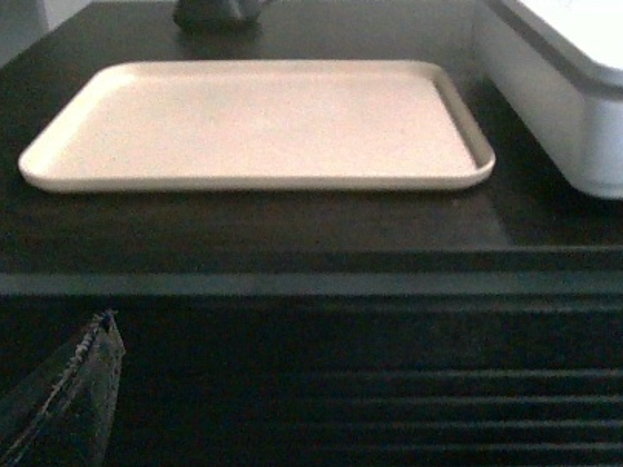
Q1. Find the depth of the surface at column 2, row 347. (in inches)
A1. 14.3

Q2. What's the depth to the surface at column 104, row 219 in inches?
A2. 14.1

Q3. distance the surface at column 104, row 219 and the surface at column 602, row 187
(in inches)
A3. 10.9

